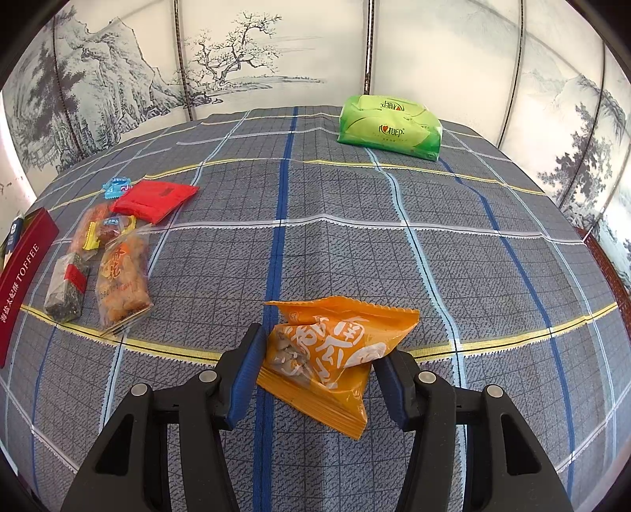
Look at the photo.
* **depth to the green tissue pack seen at (391, 128):** 10.1 in
* **depth to the orange packet seen at (335, 355):** 3.6 in
* **depth to the plaid cloth seen at (316, 205):** 7.9 in
* **depth to the point at (449, 158):** 11.3 in
* **depth to the point at (112, 260):** 5.3 in
* **depth to the point at (296, 446):** 3.6 in
* **the point at (140, 110) depth from viewpoint:** 18.6 in
* **measured distance the plaid cloth seen at (316, 205) to the green tissue pack seen at (391, 128):** 6.3 in
